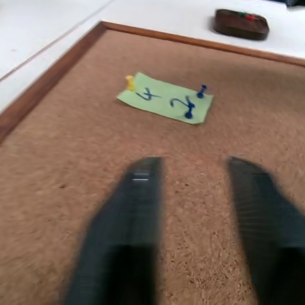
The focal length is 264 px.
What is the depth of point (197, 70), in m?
0.29
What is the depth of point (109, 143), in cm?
19.2
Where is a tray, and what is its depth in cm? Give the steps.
Location: (242, 24)
Edge pixels: (214, 20), (269, 30)
Apparent span = √((269 - 214)² + (30 - 20)²) = 56 px
Actual span ≈ 8.8 cm
Distance = focal length × actual span / apparent span = 264 × 8.8 / 56 = 41.5 cm
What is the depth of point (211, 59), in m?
0.31
